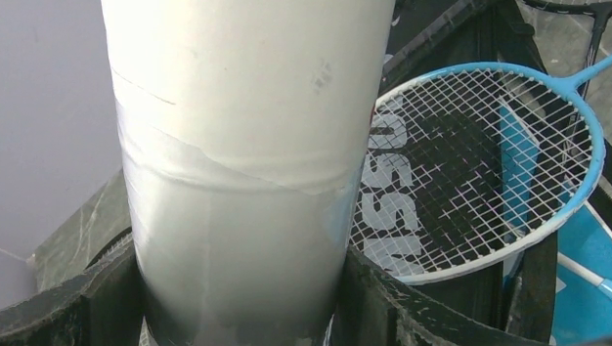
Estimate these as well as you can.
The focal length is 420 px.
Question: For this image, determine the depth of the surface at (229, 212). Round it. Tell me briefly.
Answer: Roughly 9 centimeters.

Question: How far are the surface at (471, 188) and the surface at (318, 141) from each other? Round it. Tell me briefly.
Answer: Best guess: 29 centimeters.

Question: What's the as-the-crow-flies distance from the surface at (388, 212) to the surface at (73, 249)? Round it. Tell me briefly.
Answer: approx 48 centimeters

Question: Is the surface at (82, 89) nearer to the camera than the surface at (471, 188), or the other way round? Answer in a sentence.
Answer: The surface at (471, 188) is closest.

